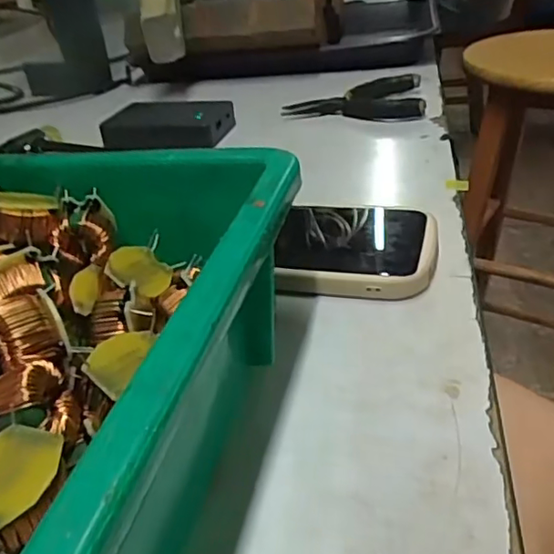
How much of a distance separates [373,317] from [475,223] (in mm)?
817

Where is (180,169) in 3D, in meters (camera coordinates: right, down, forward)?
(-0.043, -0.048, 0.265)

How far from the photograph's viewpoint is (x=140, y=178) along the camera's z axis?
27.1 centimetres

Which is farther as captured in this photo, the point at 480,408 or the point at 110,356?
the point at 480,408

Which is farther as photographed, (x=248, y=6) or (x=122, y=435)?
(x=248, y=6)

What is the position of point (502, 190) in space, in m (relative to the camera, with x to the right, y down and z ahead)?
(0.410, -0.157, 1.075)

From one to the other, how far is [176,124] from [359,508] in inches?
14.92

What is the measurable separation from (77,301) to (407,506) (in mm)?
150

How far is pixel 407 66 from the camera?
65.7 cm

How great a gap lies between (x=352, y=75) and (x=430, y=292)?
444mm

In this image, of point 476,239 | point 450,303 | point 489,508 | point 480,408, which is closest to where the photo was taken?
point 489,508

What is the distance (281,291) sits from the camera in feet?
0.990

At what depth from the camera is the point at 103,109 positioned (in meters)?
0.687

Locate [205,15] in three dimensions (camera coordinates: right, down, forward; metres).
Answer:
(-0.075, -0.273, 0.617)

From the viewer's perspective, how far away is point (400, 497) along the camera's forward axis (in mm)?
195

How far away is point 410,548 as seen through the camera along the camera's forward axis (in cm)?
17.9

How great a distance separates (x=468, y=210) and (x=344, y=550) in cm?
91.5

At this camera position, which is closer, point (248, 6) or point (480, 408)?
point (480, 408)

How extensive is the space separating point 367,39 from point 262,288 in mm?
688

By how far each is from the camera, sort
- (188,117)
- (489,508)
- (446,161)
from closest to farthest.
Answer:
(489,508)
(446,161)
(188,117)

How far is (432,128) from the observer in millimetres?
481

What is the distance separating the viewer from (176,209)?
27.4 cm

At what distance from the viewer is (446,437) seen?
21.3cm
